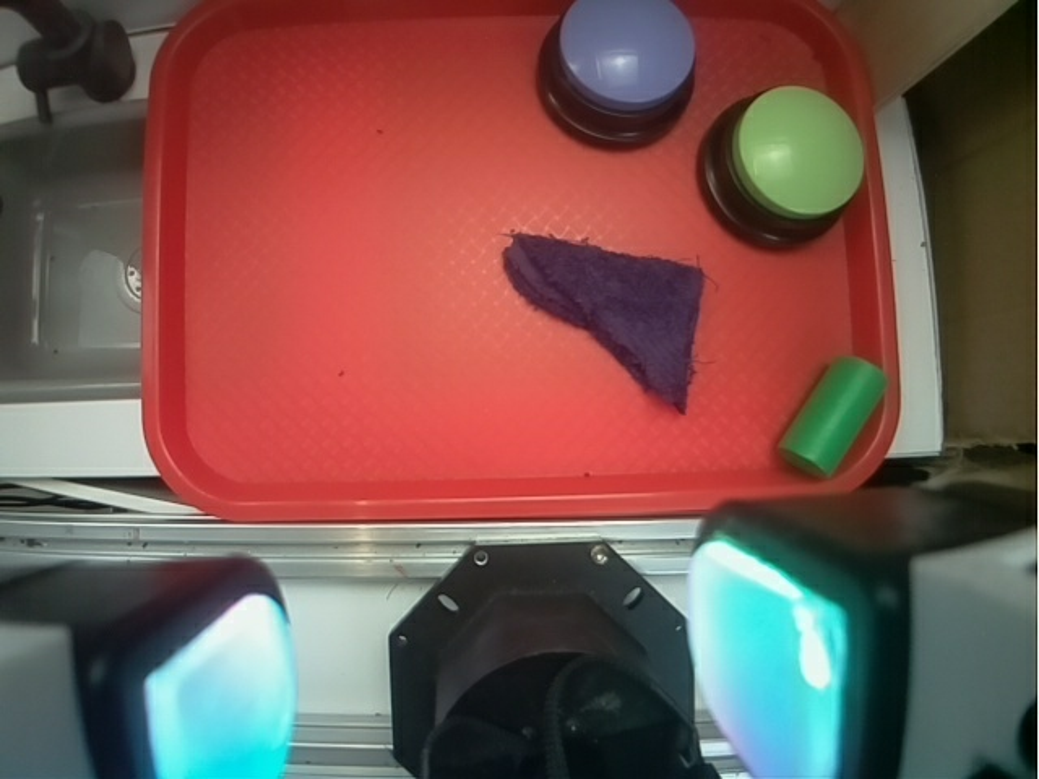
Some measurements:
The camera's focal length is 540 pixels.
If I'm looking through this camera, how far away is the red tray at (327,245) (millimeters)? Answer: around 293 millimeters
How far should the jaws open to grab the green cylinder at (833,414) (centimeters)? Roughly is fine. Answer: around 3 centimeters
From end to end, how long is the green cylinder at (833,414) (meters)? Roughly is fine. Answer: around 0.07 meters
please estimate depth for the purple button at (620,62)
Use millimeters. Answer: around 265 millimeters
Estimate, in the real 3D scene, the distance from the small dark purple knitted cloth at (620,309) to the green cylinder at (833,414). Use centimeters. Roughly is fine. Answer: around 12 centimeters
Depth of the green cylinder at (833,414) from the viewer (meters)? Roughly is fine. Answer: around 0.27 meters
